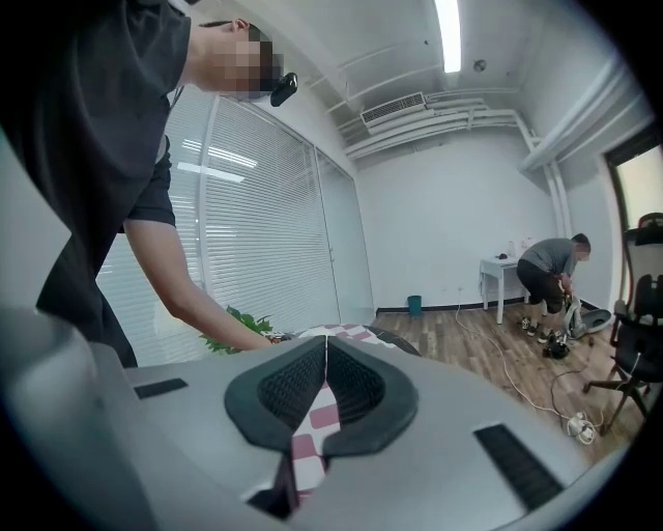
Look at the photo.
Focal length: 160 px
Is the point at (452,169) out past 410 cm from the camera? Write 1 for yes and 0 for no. 0
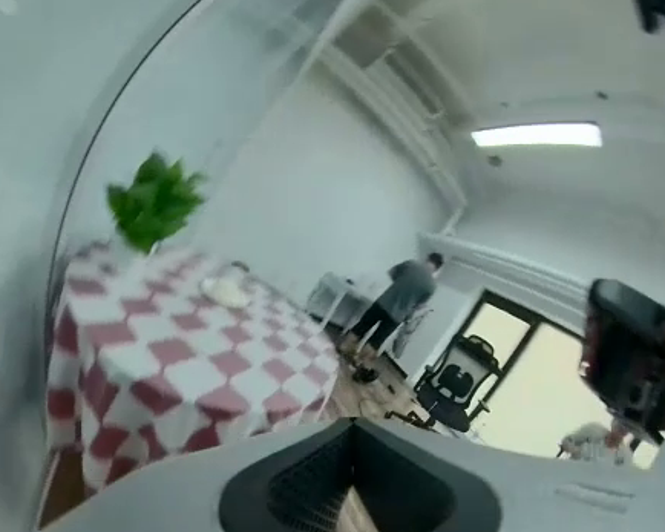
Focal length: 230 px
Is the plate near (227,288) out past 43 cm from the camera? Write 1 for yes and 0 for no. 1
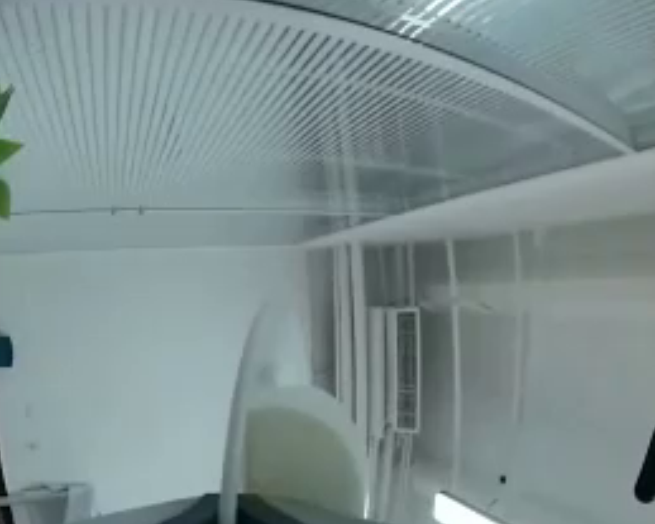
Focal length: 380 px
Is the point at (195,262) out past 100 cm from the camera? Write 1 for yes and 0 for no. 1
